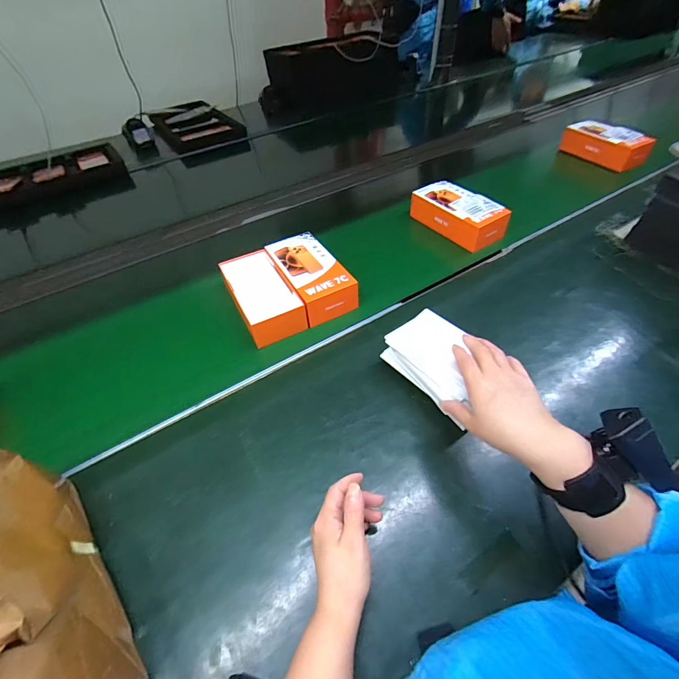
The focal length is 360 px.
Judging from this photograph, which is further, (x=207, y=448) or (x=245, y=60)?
(x=245, y=60)

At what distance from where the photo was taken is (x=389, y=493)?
41.7cm

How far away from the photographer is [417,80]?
1.472m

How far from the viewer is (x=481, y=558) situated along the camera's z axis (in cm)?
37.6

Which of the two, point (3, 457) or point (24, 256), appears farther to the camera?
point (24, 256)

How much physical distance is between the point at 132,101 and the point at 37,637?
1.379 meters

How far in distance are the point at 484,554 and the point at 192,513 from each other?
1.073 feet

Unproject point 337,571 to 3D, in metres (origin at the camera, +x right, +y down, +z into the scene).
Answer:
(-0.002, 0.199, 0.306)

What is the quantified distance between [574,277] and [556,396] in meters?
0.255

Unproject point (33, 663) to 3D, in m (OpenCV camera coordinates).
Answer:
(-0.206, 0.218, 0.241)

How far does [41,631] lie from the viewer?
0.839 feet

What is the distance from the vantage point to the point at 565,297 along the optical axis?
627 millimetres

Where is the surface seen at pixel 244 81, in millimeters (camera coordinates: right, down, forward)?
(-355, -968, 1346)

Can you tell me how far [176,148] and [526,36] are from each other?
6.788ft

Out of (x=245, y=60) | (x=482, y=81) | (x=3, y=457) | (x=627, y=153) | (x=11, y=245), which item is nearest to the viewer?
(x=3, y=457)

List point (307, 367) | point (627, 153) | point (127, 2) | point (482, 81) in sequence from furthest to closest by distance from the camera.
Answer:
point (482, 81)
point (127, 2)
point (627, 153)
point (307, 367)

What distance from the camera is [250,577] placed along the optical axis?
376mm

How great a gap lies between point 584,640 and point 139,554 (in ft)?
1.329

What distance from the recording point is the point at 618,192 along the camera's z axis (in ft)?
2.539

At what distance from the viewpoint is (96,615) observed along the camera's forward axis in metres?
0.308

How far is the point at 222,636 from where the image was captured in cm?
34.6

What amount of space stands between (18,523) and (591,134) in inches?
49.69
